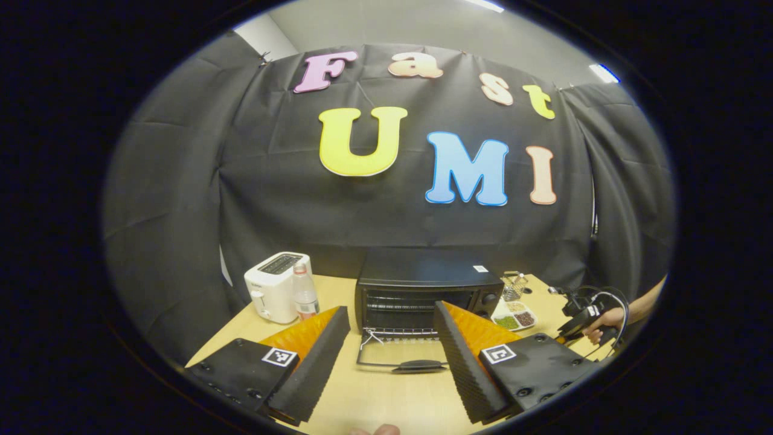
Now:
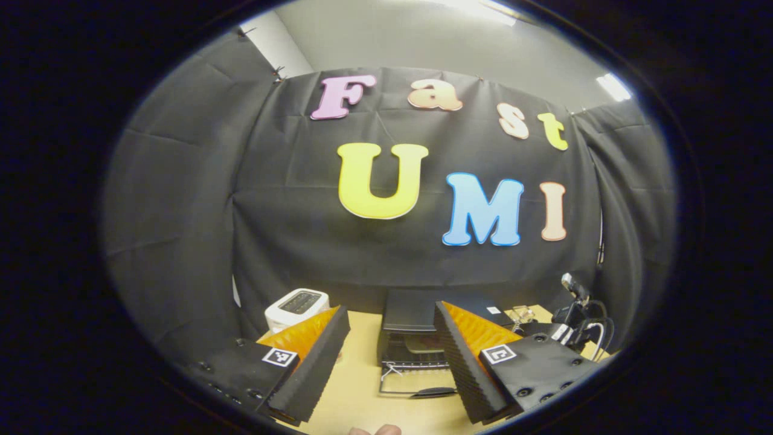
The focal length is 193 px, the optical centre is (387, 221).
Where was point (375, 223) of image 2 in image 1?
[357, 181]
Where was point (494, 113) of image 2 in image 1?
[476, 81]
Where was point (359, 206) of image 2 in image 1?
[339, 165]
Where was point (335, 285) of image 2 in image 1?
[317, 247]
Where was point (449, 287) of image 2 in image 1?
[434, 247]
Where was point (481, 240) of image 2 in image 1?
[465, 199]
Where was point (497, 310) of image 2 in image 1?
[485, 269]
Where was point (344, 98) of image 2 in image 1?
[326, 72]
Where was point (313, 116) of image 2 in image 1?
[296, 90]
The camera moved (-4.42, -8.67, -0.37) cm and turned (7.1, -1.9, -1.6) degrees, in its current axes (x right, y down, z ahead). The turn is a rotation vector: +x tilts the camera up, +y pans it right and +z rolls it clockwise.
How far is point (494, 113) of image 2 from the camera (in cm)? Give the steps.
Same point in image 1: (476, 81)
Lens distortion: too large to triangulate
Depth by eye ≈ 66.7 cm
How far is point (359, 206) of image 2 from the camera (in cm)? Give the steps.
Same point in image 1: (339, 165)
Lens distortion: too large to triangulate
Depth by eye ≈ 70.4 cm
